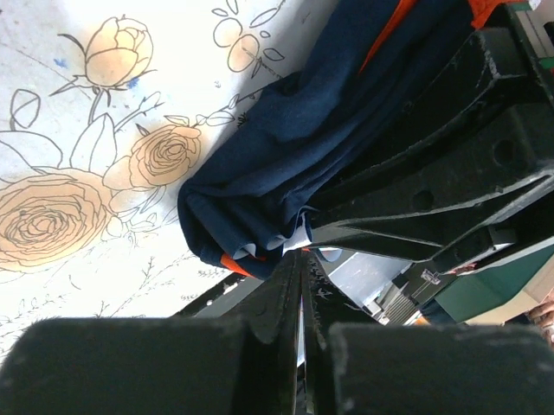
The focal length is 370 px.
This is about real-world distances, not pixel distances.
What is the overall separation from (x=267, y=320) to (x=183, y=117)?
0.074m

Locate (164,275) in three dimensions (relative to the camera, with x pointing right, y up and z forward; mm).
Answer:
(-53, -32, 181)

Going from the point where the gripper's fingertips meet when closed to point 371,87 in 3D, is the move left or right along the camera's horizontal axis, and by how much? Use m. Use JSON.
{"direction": "right", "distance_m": 0.023}

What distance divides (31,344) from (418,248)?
171 mm

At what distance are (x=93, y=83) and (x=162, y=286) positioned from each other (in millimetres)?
114

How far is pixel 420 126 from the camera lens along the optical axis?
0.131m

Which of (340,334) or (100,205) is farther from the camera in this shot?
(100,205)

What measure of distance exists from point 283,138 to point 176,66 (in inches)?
1.66

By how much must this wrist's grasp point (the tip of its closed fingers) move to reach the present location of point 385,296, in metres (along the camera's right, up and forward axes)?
(0.238, -0.181, 0.676)

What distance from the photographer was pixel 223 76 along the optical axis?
12.2cm

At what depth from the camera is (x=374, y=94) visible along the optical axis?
0.421 feet

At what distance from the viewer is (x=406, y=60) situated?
126mm

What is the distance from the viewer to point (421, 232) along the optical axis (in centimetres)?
16.0

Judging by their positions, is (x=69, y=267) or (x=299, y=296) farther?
(x=69, y=267)

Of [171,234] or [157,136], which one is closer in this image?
[157,136]

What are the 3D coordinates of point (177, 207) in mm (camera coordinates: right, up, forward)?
(-38, 0, 148)

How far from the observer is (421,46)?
0.124 m

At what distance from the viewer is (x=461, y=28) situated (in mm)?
120

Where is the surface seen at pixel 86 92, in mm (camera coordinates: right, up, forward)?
(-48, 29, 98)

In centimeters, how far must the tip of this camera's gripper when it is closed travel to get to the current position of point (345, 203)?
2.9

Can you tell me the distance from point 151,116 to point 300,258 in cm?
6.7

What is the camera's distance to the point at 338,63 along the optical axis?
120 millimetres

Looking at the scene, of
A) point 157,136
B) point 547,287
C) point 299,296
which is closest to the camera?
point 299,296

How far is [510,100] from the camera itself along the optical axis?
0.361 ft

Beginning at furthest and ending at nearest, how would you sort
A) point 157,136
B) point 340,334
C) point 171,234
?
1. point 171,234
2. point 157,136
3. point 340,334

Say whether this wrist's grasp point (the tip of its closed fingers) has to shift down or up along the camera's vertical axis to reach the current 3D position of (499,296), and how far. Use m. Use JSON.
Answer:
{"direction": "down", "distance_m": 0.140}

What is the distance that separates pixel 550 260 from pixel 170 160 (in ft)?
2.393
